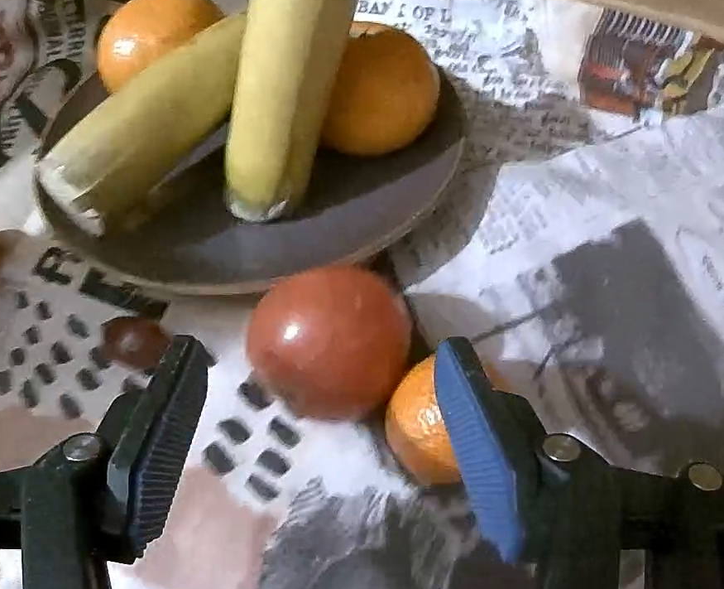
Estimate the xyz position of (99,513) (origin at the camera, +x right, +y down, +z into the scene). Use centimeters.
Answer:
(-3.9, 3.5, 6.6)

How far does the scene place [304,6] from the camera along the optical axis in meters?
0.135

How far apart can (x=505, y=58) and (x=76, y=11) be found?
0.917 ft

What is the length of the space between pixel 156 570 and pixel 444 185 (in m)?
0.162

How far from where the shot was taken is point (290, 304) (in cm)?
13.4

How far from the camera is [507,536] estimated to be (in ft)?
0.236

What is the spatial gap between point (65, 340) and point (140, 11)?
0.148 m

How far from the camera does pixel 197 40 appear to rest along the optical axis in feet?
0.569

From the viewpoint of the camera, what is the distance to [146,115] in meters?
0.160

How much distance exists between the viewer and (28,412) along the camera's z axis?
0.487ft

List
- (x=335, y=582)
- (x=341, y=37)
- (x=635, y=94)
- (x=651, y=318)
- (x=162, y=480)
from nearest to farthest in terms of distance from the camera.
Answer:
(x=162, y=480), (x=335, y=582), (x=341, y=37), (x=651, y=318), (x=635, y=94)

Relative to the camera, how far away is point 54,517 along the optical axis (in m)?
0.059

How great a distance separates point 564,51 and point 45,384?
0.325 m

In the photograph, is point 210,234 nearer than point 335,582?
No

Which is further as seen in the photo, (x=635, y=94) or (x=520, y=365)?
(x=635, y=94)

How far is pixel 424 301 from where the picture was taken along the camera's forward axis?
7.12 inches

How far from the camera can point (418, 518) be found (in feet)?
0.456

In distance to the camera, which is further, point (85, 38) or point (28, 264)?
point (85, 38)

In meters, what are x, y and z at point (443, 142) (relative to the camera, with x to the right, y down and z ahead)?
(0.035, -0.062, 0.204)

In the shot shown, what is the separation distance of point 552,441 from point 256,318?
8.5 centimetres

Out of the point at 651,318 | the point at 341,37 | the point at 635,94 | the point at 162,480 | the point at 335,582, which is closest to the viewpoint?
the point at 162,480

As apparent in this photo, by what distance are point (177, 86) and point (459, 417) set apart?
14.6cm

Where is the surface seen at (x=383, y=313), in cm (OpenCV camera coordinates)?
(0.6, 0.5, 13.5)
